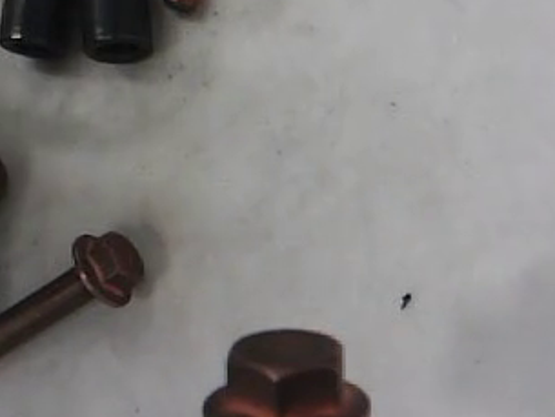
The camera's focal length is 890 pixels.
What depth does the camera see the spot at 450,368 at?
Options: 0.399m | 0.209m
0.209m
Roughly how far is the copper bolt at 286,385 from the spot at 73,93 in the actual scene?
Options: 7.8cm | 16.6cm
16.6cm
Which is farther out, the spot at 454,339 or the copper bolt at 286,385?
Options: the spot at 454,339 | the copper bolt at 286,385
the spot at 454,339
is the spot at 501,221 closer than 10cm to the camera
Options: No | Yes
No
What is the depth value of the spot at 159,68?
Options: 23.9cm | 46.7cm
23.9cm
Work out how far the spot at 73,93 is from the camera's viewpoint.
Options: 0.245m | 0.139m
0.245m
